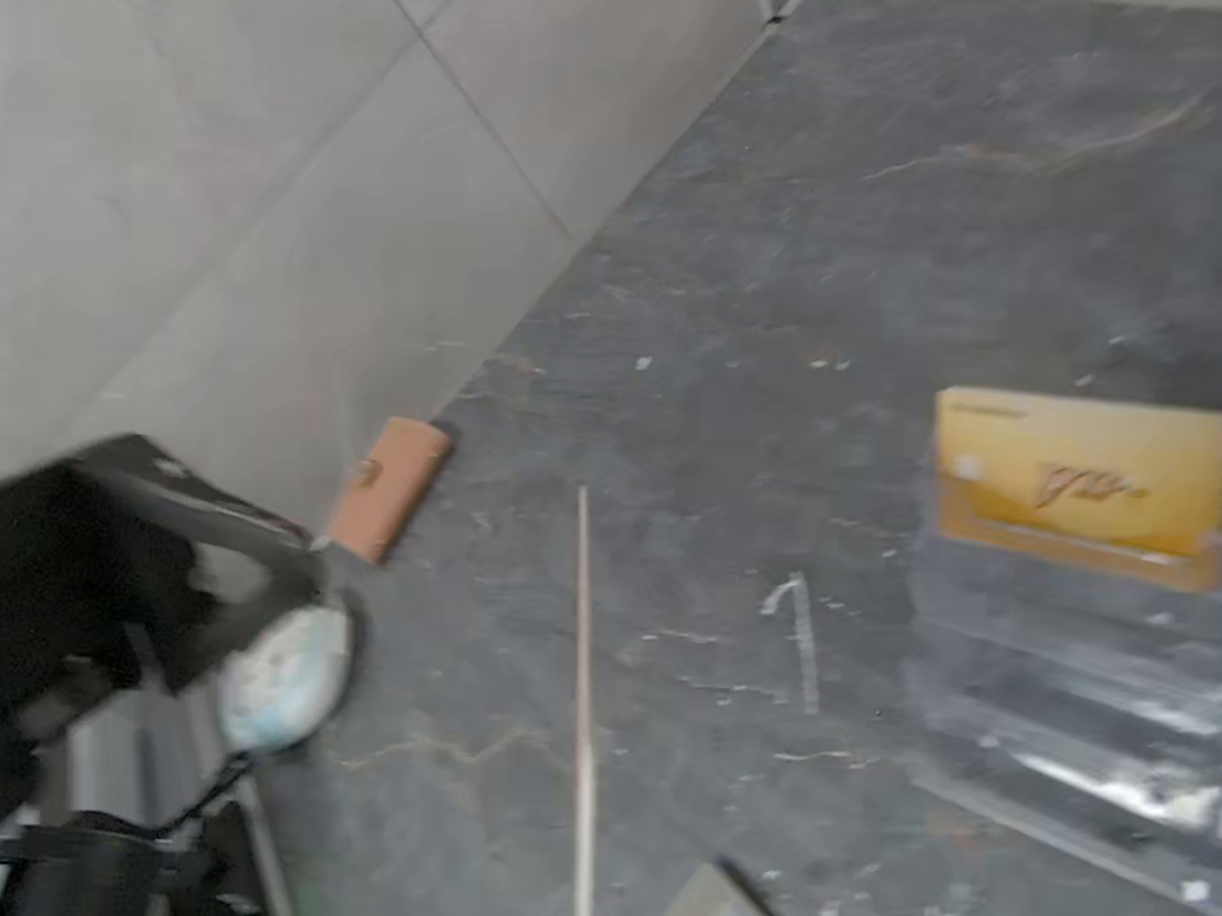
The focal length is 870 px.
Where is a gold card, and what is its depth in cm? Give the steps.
Pixel: (1105, 474)
Opposite edges: (1074, 562), (1090, 401)
Span in the image = sqrt((1090 - 1074)**2 + (562 - 401)**2) = 162 px
True span ~ 5.2 cm
Depth = focal length * true span / span in the image = 870 * 5.2 / 162 = 27.9 cm
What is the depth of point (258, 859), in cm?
55.3
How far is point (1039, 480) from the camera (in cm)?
30.1
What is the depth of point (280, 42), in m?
0.608
